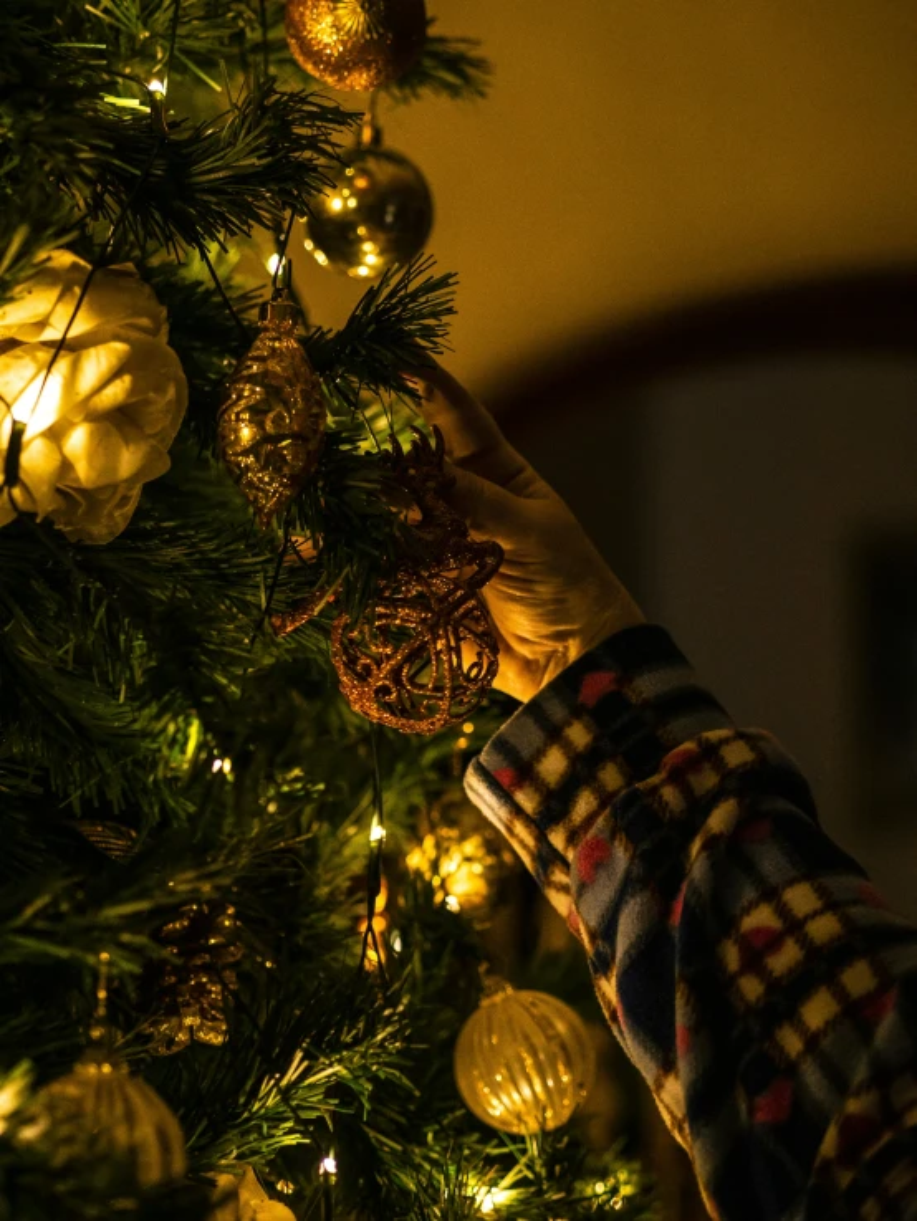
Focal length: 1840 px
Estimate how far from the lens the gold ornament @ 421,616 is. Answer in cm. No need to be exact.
Depth: 79cm.
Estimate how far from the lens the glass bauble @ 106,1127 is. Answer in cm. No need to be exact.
Depth: 65cm.
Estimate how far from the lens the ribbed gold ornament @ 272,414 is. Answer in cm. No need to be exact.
Depth: 74cm.
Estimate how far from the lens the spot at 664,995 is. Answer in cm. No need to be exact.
Depth: 85cm.
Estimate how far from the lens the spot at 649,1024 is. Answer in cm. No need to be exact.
Depth: 85cm.
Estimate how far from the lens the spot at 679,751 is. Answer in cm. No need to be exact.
Depth: 88cm.
